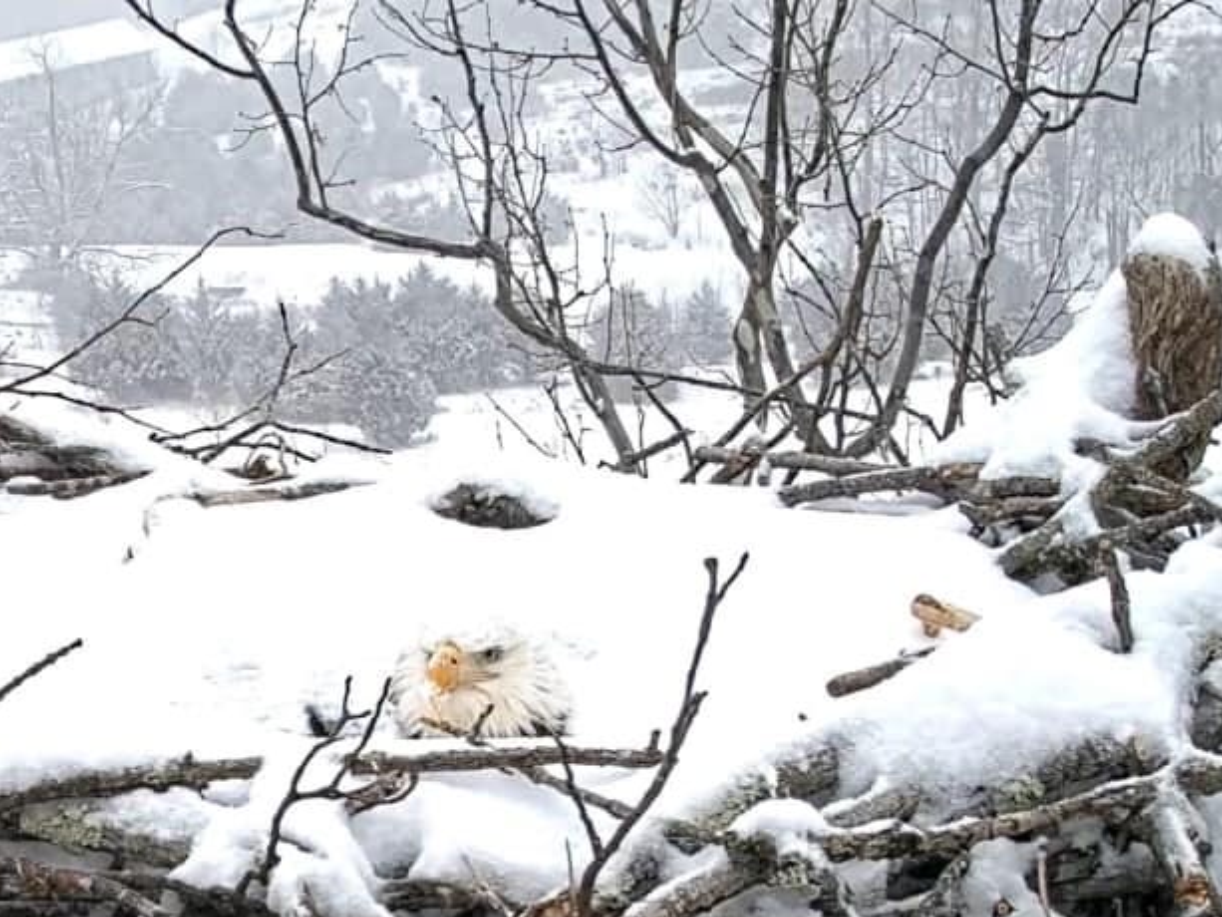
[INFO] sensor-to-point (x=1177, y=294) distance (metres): 2.59
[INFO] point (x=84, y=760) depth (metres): 2.06
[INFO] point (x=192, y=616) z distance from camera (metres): 2.37
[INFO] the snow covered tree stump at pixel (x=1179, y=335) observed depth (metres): 2.61
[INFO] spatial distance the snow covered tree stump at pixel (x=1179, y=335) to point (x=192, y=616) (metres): 1.32
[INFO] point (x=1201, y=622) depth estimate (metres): 2.16
